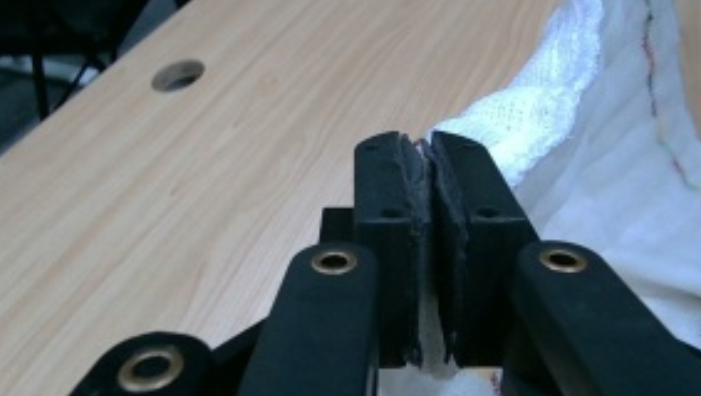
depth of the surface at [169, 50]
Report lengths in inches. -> It's roughly 21 in from the lens.
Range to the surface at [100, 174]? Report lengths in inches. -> Its depth is about 16 in.
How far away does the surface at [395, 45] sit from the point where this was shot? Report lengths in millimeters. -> It's roughly 461 mm from the lens.
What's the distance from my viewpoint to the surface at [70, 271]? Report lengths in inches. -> It's about 14 in away.
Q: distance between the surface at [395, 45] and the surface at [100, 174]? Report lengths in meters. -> Estimated: 0.26 m.
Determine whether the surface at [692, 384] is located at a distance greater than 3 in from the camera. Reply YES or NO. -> NO
